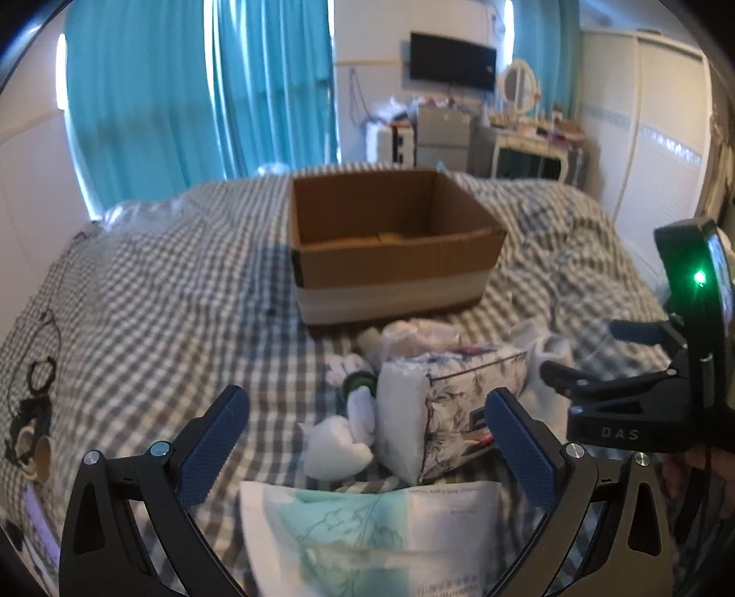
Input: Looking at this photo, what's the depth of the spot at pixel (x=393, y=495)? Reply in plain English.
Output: The spot at pixel (x=393, y=495) appears at a camera distance of 5.6 in.
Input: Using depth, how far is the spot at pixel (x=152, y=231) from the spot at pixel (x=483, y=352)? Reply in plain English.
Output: From the spot at pixel (x=152, y=231) to the spot at pixel (x=483, y=352) it is 21.4 in.
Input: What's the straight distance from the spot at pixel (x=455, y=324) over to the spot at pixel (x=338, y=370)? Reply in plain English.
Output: A string stretched from the spot at pixel (x=455, y=324) to the spot at pixel (x=338, y=370) would measure 5.8 in.
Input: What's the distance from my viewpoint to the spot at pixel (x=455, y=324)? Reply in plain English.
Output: The distance from the camera to the spot at pixel (x=455, y=324) is 12.2 in.
